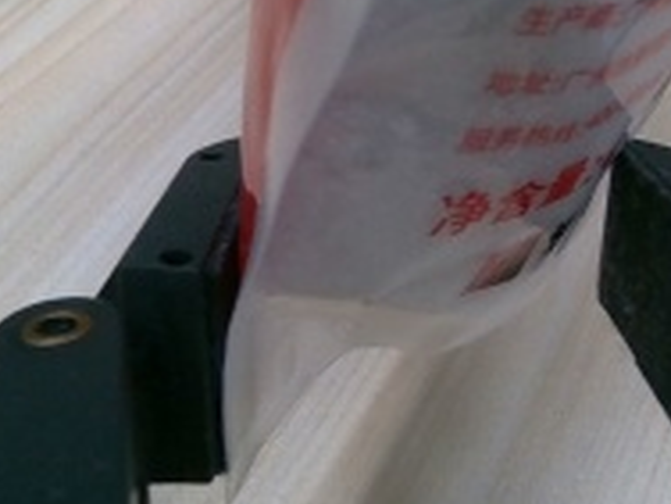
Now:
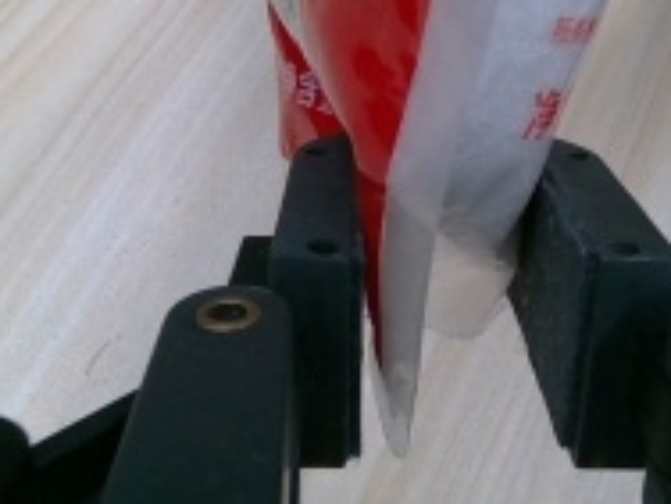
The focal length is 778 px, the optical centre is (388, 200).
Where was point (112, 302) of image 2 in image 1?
hidden
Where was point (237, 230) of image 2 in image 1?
hidden
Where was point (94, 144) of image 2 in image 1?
[78, 188]
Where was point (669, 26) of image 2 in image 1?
out of view
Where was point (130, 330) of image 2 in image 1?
hidden
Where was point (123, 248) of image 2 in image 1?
hidden
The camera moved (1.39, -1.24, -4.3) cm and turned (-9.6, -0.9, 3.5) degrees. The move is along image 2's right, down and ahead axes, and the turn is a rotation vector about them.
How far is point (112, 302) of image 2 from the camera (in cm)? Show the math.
Same point in image 1: hidden, so can't triangulate
Depth ≈ 19.9 cm
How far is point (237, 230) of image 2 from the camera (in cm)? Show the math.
Same point in image 1: hidden, so can't triangulate
Depth ≈ 21.1 cm
